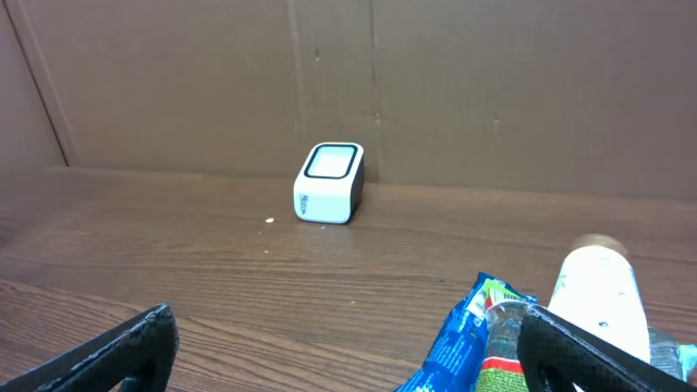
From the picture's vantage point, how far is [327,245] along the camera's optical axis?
1.559ft

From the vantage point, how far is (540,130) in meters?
0.539

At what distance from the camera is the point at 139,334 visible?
3.09 inches

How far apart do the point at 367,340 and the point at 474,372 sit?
0.099 m

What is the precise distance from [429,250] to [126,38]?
72.1cm

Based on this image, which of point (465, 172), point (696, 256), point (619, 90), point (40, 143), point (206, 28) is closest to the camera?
point (696, 256)

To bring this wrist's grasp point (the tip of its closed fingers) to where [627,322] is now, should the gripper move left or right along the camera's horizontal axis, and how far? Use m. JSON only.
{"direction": "right", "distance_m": 0.185}

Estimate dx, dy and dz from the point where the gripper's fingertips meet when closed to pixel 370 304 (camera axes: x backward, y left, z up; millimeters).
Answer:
(-271, -27, -79)

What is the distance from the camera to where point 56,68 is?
803 mm

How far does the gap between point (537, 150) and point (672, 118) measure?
0.167 m

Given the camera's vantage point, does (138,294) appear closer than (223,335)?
No

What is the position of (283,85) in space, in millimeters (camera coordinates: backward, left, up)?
(-643, 112, 198)

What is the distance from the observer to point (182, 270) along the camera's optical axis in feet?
1.466

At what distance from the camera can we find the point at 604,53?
474 mm

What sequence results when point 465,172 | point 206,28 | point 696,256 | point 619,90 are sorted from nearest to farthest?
1. point 696,256
2. point 619,90
3. point 465,172
4. point 206,28

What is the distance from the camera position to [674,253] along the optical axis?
1.327 feet

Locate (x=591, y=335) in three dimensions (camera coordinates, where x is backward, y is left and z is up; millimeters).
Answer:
(-74, -52, -30)

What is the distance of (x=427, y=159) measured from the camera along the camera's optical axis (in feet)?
2.024

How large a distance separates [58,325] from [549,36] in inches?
27.54

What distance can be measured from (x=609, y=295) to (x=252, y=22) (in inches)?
24.69

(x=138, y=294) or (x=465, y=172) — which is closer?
(x=138, y=294)

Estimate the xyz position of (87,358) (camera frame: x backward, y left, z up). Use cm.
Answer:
(-6.4, 4.7, -3.0)

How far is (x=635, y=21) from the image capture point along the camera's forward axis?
0.450m

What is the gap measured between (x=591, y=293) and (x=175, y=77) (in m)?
0.758

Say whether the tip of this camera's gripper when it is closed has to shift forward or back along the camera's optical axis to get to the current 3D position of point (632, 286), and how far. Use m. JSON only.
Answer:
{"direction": "forward", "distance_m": 0.163}

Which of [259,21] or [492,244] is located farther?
[259,21]

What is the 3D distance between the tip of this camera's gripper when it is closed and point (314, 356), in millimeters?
245
